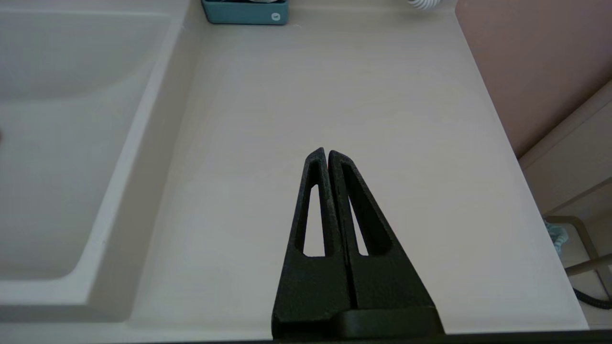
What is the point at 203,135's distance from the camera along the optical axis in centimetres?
35.3

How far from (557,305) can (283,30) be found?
461 millimetres

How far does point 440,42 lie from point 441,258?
0.33 m

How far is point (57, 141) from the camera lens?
1.313 feet

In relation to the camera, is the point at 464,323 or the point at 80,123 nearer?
the point at 464,323

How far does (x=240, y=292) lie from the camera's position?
0.864 feet

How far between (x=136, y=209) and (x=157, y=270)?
59 mm

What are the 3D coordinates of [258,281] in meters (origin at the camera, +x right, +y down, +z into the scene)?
(-0.043, 0.095, 0.268)

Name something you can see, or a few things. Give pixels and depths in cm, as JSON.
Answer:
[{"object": "beige counter", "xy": [334, 86], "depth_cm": 40.1}, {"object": "basin", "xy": [62, 119], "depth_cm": 42.3}]

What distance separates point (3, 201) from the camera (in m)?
0.35

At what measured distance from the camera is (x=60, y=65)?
44.1 centimetres

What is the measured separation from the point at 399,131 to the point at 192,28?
0.29 m

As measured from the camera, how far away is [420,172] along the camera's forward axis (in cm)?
33.2

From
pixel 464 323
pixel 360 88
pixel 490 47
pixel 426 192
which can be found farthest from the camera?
pixel 490 47

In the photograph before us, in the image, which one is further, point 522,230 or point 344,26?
point 344,26

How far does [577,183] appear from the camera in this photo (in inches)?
27.88

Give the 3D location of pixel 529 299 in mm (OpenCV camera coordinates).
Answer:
(194, 111, 265)

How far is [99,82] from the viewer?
452 mm
